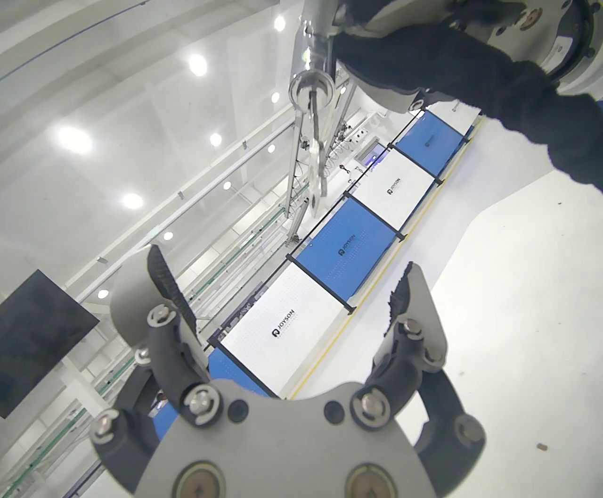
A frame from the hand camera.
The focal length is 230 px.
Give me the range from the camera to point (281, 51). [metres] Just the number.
4.96
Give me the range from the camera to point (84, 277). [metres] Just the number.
4.37
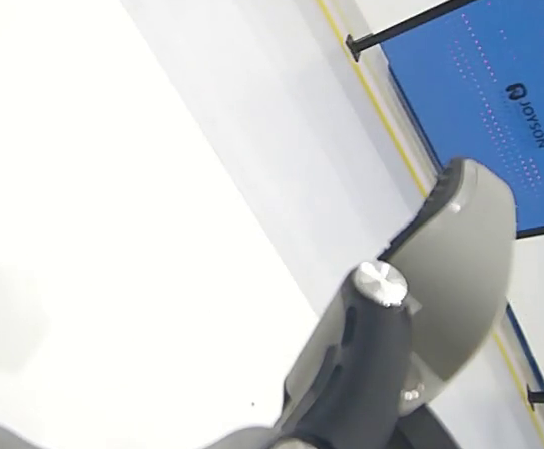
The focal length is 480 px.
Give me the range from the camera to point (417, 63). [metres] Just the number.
2.86
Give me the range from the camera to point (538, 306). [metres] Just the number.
3.65
